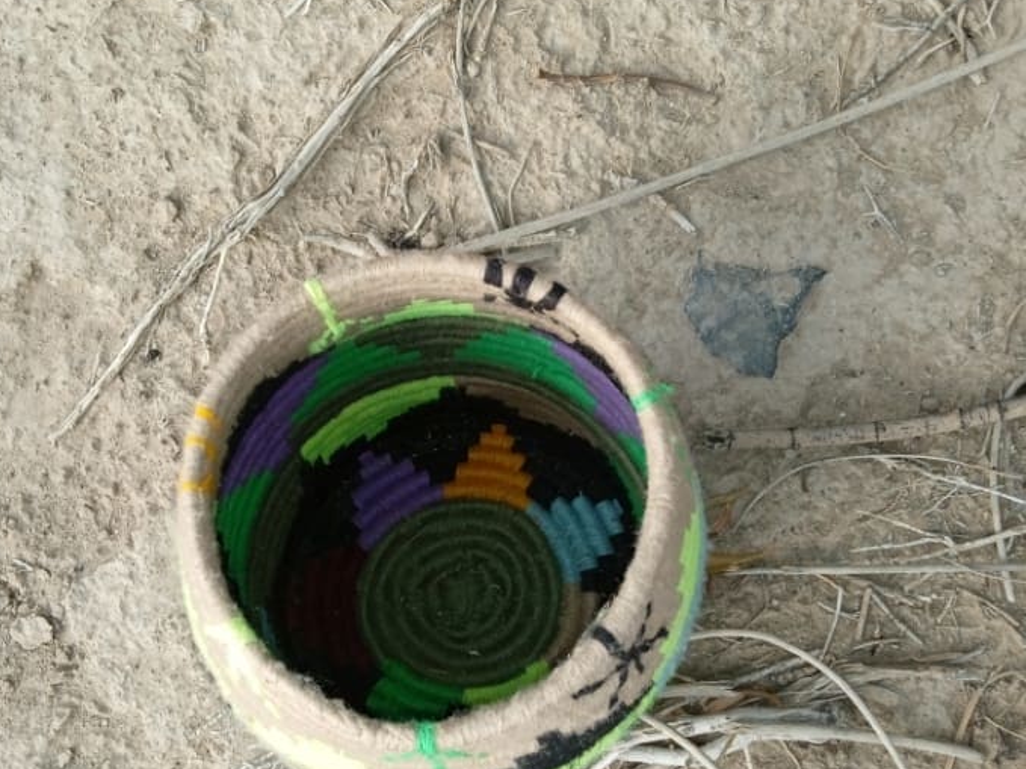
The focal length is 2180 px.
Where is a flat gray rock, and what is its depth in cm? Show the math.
Position in the image: (747, 311)
Edge pixels: (689, 319), (824, 277)
Apparent size = √((824 - 689)² + (319 - 277)²) = 141 px
Actual size ≈ 4.9 cm
Distance from the camera = focal length · actual size / apparent size = 2180 · 4.9 / 141 = 75.8 cm
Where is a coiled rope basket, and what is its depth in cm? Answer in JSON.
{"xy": [440, 534], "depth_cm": 75.2}
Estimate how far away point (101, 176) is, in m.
0.796
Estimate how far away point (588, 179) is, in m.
0.770
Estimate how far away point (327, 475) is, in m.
0.742
